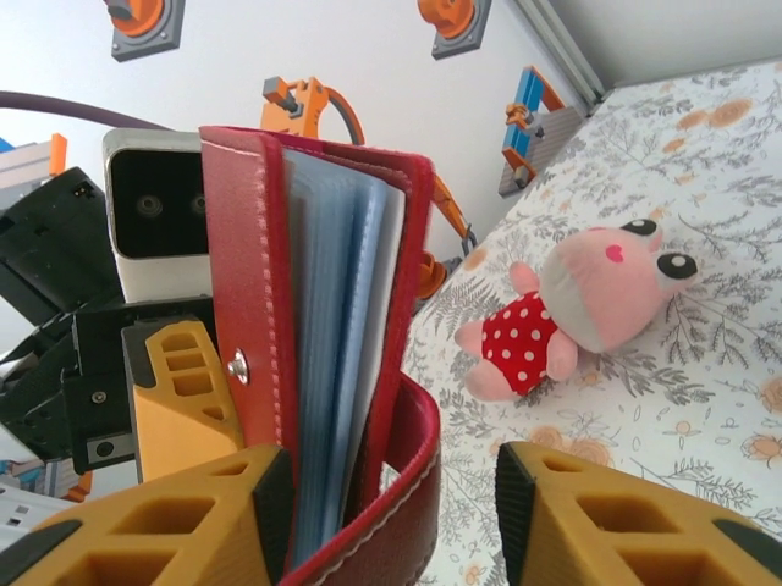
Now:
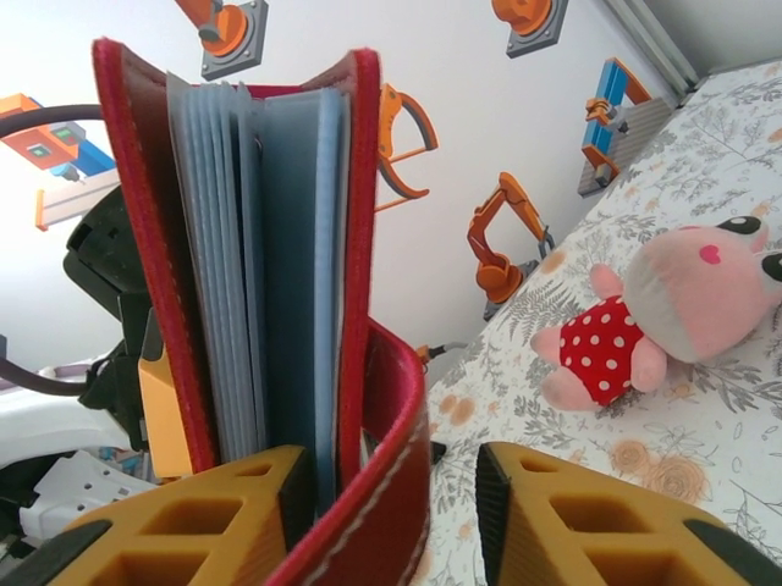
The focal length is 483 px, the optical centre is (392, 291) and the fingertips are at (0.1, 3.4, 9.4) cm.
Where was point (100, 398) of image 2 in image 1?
[8, 411]
